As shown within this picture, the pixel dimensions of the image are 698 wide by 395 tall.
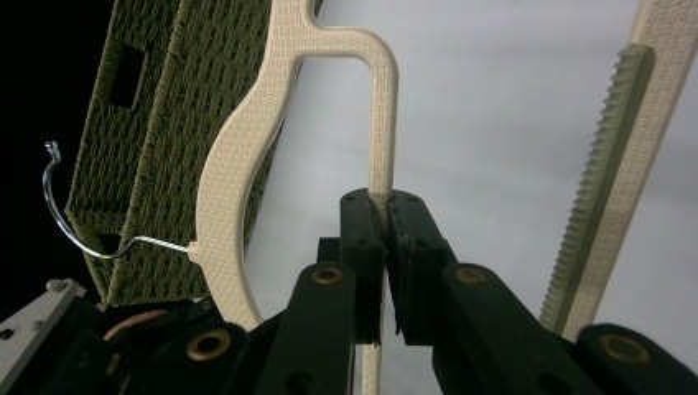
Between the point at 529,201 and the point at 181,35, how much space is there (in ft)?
0.906

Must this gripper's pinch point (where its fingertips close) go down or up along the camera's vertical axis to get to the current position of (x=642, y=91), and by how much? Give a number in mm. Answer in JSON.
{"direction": "up", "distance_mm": 28}

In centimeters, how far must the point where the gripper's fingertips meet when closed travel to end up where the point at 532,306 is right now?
12.8

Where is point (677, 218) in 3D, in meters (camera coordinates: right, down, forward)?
(0.142, 0.009, 0.154)

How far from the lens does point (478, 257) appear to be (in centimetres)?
21.2

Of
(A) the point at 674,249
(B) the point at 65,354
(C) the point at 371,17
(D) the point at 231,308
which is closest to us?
(D) the point at 231,308

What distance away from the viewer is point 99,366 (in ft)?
0.609

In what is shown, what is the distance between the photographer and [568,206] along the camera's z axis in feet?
0.600

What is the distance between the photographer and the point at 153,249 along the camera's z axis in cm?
31.7

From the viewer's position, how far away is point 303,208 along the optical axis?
32.9cm

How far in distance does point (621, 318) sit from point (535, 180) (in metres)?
0.076

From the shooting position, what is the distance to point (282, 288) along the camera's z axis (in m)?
0.337

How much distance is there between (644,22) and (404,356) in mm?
220

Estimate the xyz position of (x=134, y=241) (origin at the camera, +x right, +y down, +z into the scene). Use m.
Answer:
(-0.181, 0.037, 0.300)

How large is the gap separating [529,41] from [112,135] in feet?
1.700

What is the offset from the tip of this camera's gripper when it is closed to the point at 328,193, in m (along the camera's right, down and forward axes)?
(-0.026, -0.010, 0.196)

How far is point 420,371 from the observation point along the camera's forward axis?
229 millimetres

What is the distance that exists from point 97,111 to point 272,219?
314 mm

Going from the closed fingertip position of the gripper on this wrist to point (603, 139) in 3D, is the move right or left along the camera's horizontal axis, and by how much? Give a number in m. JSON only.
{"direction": "right", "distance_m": 0.047}

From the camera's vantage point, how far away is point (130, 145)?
511 millimetres

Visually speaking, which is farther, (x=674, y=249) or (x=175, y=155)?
(x=175, y=155)

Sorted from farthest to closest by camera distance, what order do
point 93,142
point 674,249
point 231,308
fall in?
point 93,142 → point 674,249 → point 231,308

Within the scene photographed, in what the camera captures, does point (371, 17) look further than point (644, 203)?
Yes

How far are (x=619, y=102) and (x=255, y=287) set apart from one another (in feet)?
1.144

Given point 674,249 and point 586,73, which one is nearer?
point 674,249

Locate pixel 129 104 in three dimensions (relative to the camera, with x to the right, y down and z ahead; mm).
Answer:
(-308, -130, 500)

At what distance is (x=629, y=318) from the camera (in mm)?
161
